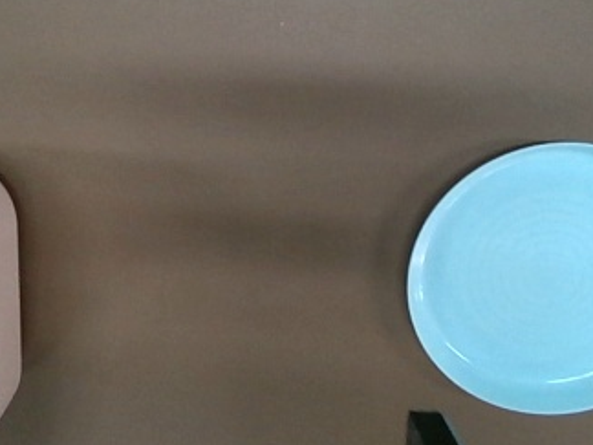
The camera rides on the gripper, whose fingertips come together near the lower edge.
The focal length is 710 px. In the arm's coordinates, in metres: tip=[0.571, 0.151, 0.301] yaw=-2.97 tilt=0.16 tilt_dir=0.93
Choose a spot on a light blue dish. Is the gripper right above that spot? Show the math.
Light blue dish: pixel (562, 262)
Where the gripper would land: (285, 156)
Offset right in the picture: about 0.180 m
Offset up in the picture: about -0.069 m
Picture right, in the arm's axes = (cos(yaw), sin(yaw)) = (cos(-2.97), sin(-2.97)) = (-0.985, -0.171)
Picture up, in the arm's axes = (-sin(yaw), cos(yaw)) = (0.171, -0.985)
Move = offset right * picture right + offset up * picture up = 0.180 * (-0.985, -0.171) + (-0.069) * (0.171, -0.985) = (-0.189, 0.037) m
Target = tip + move = (0.571, 0.151) + (-0.189, 0.037) = (0.382, 0.188) m
Length of the move = sqrt((-0.189)^2 + 0.037^2) = 0.193 m
Lined up (within 0.02 m)? 0.193 >= 0.02, so no
